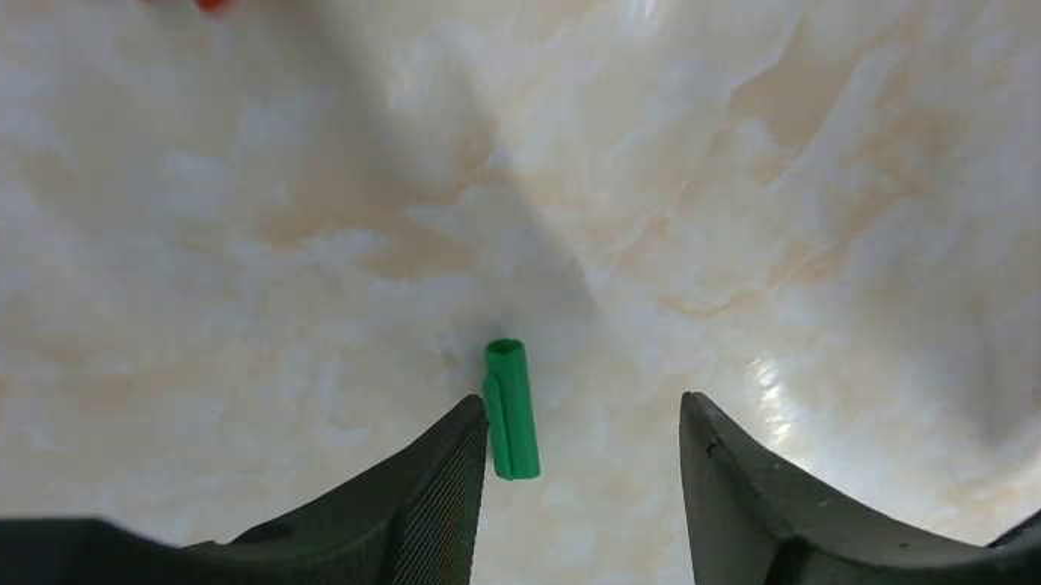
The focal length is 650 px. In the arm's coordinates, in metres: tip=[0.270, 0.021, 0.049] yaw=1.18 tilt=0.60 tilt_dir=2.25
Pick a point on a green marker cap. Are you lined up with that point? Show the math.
Green marker cap: at (507, 410)
Going straight down, the gripper lands at: (541, 350)
Offset right in the image ≈ -0.012 m
Offset up in the image ≈ -0.013 m
Image right, in the arm's axes = (cos(yaw), sin(yaw)) = (cos(1.18), sin(1.18)) = (0.381, 0.925)
Image up, in the arm's axes = (-sin(yaw), cos(yaw)) = (-0.925, 0.381)
Move = offset right × image right + offset up × image up = -0.012 × (0.381, 0.925) + (-0.013) × (-0.925, 0.381) = (0.007, -0.016) m
Goal = tip + move = (0.270, 0.021) + (0.007, -0.016) = (0.277, 0.005) m
Distance to move = √(0.007² + (-0.016)²) = 0.017 m
Lined up (within 0.02 m)? 0.017 < 0.02, so yes
